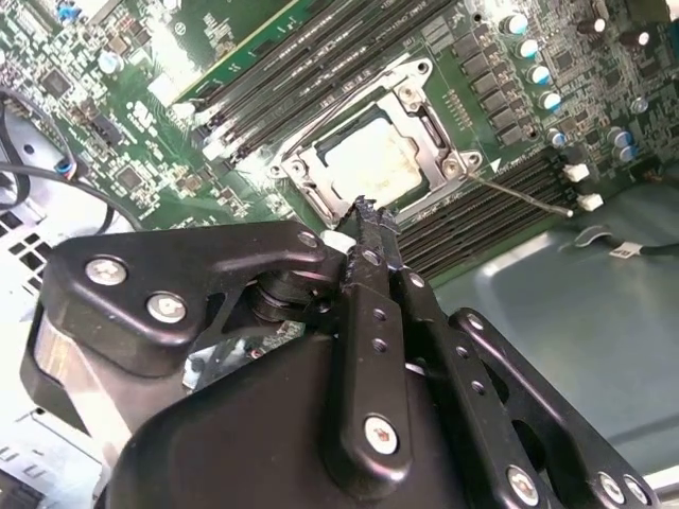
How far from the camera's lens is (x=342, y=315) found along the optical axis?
9.3 centimetres

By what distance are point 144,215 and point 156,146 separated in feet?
0.148

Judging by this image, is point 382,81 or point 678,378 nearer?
point 678,378

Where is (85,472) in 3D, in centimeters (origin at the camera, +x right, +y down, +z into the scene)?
(-15.0, 13.1, 24.7)

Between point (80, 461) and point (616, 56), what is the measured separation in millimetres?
362

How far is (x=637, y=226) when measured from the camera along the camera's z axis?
0.212 meters

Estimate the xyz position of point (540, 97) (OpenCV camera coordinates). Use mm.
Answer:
(102, -78, 210)

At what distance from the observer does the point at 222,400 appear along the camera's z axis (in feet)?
0.207

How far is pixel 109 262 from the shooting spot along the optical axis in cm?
7.1

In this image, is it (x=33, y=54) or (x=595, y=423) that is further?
(x=33, y=54)

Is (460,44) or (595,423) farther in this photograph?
(460,44)

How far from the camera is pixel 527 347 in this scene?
199 mm

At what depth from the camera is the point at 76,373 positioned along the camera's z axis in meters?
0.067

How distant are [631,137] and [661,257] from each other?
6.9 cm

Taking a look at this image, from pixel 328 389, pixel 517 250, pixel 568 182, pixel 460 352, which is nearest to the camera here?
pixel 328 389

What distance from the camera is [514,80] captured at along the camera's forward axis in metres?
0.208

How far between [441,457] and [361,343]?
24 millimetres

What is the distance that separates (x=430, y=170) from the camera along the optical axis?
22.5 cm

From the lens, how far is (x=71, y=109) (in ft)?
0.737

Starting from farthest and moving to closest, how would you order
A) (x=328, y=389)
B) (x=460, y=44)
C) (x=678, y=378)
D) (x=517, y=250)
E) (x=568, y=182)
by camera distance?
(x=517, y=250), (x=568, y=182), (x=460, y=44), (x=678, y=378), (x=328, y=389)

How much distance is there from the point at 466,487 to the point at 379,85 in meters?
0.188

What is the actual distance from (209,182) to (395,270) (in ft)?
0.494

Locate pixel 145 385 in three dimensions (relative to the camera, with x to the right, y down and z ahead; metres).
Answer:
(-0.031, 0.021, 0.067)
